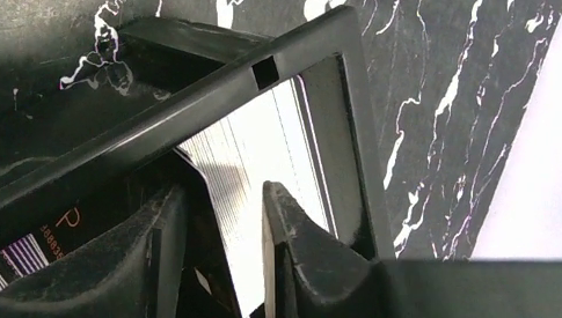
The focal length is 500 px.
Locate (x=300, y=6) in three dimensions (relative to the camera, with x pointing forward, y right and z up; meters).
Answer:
(0.224, 0.009, 0.069)

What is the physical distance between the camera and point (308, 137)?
15.7 cm

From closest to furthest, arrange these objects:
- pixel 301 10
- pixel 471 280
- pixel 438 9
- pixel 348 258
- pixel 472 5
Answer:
pixel 471 280
pixel 348 258
pixel 301 10
pixel 438 9
pixel 472 5

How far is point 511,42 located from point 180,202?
12.01 inches

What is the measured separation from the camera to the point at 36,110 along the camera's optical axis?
0.518 ft

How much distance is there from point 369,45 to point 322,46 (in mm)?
136

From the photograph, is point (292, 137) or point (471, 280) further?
point (292, 137)

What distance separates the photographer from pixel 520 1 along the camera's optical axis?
0.345 m

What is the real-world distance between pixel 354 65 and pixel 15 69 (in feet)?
0.354

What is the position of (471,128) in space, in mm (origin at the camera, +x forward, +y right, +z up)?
(355, 131, 21)

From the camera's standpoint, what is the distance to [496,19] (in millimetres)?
332

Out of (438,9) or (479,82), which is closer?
(438,9)

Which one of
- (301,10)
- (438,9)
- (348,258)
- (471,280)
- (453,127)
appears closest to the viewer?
(471,280)

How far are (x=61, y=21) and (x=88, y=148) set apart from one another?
7.9 cm

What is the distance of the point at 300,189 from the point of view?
6.40 inches

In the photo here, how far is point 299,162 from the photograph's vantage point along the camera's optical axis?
6.27 inches

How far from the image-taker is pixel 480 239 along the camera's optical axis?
42.1 cm

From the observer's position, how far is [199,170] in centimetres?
13.6

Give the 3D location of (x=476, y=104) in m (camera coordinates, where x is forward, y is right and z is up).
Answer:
(0.349, 0.133, 0.038)

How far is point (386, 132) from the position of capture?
29.4cm

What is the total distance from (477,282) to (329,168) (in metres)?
0.130

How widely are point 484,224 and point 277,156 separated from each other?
31.6 centimetres

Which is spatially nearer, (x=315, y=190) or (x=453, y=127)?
(x=315, y=190)
